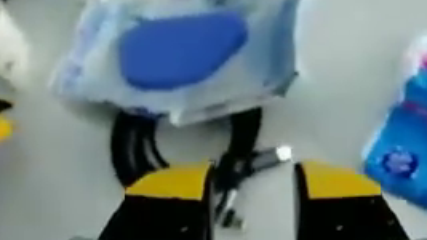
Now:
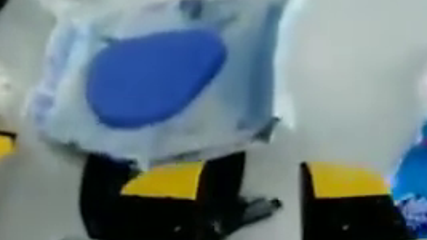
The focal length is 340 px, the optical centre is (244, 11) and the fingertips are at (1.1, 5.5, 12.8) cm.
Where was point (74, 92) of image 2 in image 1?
[104, 61]
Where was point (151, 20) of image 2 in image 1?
[179, 4]
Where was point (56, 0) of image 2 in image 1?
out of view
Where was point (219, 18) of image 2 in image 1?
[241, 5]
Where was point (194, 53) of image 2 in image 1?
[218, 32]
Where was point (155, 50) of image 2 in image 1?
[183, 29]
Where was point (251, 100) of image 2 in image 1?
[272, 67]
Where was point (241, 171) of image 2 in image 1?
[258, 125]
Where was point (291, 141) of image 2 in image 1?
[299, 103]
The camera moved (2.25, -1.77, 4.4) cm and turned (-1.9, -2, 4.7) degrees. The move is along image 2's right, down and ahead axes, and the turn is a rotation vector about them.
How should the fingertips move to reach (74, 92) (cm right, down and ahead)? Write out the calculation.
In image 1: (104, 61)
Lens distortion: too large to triangulate
Depth ≈ 23.5 cm
Right of the camera ≈ -13.2 cm
Down from the camera ≈ 6.2 cm
Offset = (right, down, depth) − fingertips = (-13.2, 6.2, 23.5) − (1.1, 5.5, 12.8) = (-14.3, 0.7, 10.7) cm
Between the fingers? no
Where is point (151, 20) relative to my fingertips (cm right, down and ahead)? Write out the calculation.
In image 1: (179, 4)
Lens distortion: small
With the camera's turn undone = (179, 4) rotated by (1.9, 2, -4.7) degrees = (190, -2)
Shift in x = 190 − 151 = 39 px
Pixels from centre = 190 − 244 = -54 px
Depth = (focal length × move right − pixels from centre × move ahead) / shift = (340 × 2.25 − (-54) × 4.4) / 39 = (765 − (-237.6)) / 39 = 1002.6 / 39 = 25.7 cm
Right of the camera ≈ -7.2 cm
Down from the camera ≈ 0.6 cm
Offset = (right, down, depth) − fingertips = (-7.2, 0.6, 25.7) − (1.1, 5.5, 12.8) = (-8.3, -4.9, 12.9) cm
Between the fingers? no
